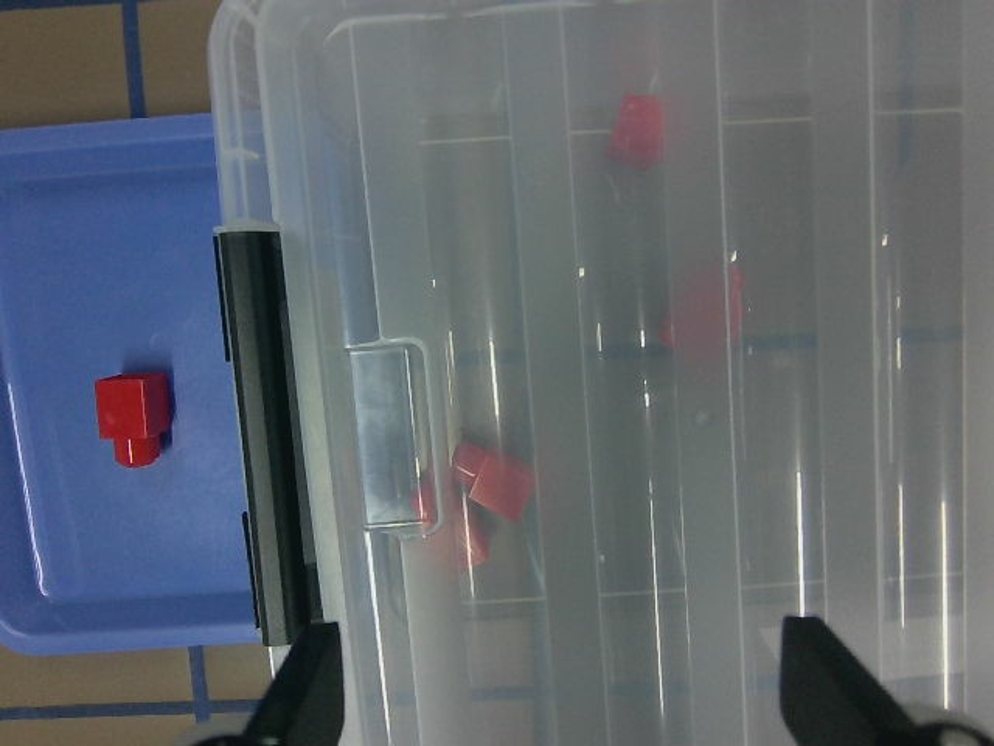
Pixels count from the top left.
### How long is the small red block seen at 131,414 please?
Roughly 6.0 centimeters

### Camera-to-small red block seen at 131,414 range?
Roughly 44.5 centimeters

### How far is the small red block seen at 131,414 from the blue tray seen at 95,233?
Roughly 12.0 centimeters

